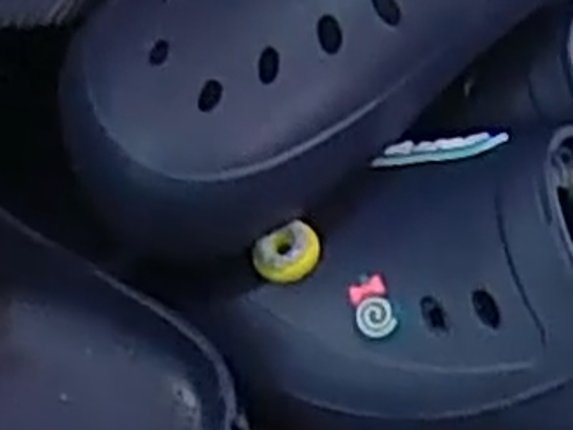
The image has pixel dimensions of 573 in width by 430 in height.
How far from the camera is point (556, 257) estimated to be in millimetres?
415

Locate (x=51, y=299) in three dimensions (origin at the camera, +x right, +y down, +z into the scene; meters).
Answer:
(-0.084, 0.030, 0.455)

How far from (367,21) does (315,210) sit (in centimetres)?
7.6

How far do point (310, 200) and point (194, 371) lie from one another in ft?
0.242

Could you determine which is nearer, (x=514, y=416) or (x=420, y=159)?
(x=514, y=416)

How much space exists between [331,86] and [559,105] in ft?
0.370

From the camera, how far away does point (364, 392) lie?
0.436 meters

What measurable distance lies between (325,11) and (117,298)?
0.127 meters

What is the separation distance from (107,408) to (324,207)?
0.345ft

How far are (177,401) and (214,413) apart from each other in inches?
0.55

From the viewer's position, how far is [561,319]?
0.411 m

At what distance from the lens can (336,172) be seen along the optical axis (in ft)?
1.468

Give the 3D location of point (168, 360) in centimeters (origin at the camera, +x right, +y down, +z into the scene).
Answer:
(-4.1, 5.2, 44.5)

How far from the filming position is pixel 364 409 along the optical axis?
437mm

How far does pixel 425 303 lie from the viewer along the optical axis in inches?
16.91

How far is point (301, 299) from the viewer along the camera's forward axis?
449mm

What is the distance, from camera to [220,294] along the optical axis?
0.456 metres

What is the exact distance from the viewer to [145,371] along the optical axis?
0.446m

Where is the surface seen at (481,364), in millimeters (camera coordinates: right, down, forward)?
(67, 51, 420)
